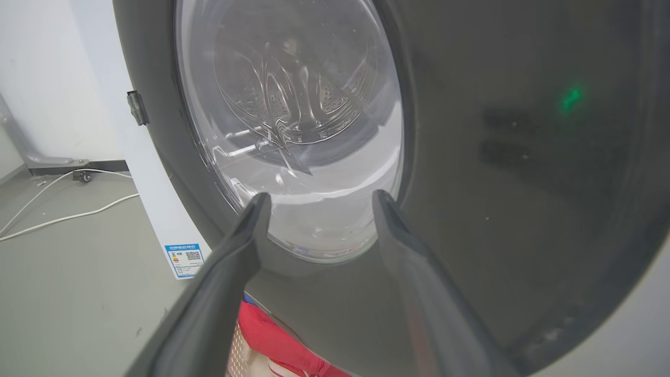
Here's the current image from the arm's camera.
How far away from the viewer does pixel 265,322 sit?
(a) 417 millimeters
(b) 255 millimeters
a
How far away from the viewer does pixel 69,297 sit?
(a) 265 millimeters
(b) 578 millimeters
b
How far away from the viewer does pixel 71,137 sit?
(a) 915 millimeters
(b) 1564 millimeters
a
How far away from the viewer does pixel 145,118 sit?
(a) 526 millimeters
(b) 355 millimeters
b
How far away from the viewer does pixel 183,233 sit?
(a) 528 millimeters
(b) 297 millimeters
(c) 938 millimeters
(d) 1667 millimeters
a
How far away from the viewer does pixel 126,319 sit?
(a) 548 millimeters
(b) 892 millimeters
a
